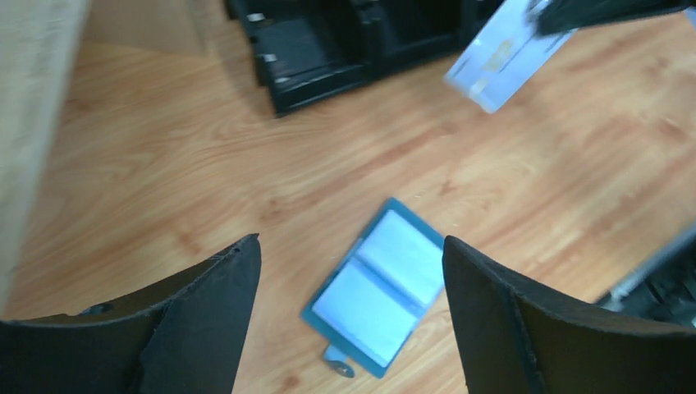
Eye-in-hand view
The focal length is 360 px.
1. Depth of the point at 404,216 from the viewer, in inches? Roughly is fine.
15 in
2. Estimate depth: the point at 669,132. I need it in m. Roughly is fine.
0.49 m
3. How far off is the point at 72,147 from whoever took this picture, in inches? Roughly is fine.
14 in
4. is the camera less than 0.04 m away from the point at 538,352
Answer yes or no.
no
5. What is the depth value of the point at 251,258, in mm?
132 mm
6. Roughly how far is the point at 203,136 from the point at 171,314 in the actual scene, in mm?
336 mm
